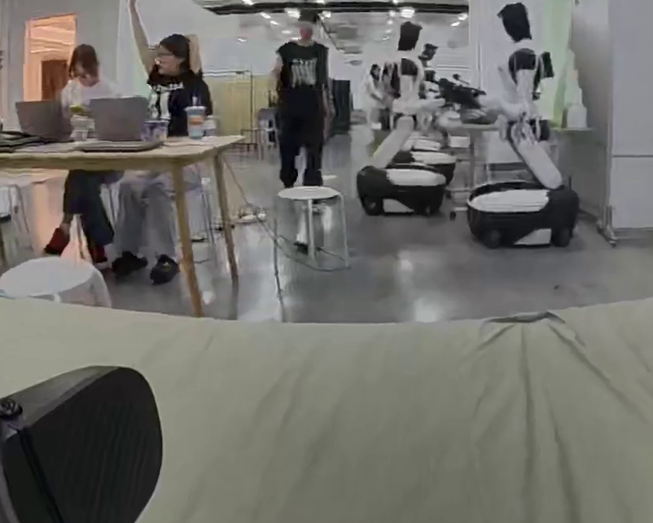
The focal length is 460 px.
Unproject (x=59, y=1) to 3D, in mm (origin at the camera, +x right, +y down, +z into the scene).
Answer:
(-4457, -3677, 5863)

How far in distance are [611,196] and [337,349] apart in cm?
252.8

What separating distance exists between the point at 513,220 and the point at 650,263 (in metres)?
0.870

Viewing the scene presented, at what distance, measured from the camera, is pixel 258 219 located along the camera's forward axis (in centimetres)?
353.8

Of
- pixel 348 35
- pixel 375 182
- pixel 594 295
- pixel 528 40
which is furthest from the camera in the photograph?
pixel 348 35

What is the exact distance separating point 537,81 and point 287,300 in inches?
74.47

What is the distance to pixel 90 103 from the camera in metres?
2.008

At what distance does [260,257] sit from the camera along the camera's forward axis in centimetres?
286.8

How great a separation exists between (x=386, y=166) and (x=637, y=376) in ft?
10.209

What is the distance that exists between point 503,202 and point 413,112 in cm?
116.8

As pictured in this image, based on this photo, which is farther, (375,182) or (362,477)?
(375,182)

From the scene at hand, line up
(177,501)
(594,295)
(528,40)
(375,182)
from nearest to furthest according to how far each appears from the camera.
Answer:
(177,501)
(594,295)
(528,40)
(375,182)

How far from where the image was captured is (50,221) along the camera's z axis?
12.080 feet

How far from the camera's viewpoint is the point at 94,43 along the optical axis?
597.4 cm

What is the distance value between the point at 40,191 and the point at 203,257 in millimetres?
3374

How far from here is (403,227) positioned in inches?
130.05

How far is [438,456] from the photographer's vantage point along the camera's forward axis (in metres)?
0.582

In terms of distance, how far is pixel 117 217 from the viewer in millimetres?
2545

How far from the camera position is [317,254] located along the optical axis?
9.332 feet

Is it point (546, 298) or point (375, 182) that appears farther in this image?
point (375, 182)

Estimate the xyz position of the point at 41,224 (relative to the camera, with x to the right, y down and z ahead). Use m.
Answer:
(-2.424, -0.167, 3.547)

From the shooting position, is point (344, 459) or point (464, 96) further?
point (464, 96)

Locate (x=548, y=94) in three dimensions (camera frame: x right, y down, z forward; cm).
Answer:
(153.6, -112.3, 280.4)
